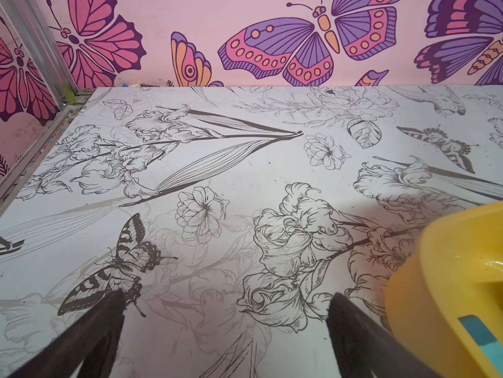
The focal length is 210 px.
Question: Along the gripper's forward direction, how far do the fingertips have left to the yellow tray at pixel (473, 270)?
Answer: 6.7 cm

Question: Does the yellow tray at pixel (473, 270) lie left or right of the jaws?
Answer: right

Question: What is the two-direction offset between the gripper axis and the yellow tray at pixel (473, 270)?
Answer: 20.4 cm right, 5.4 cm down

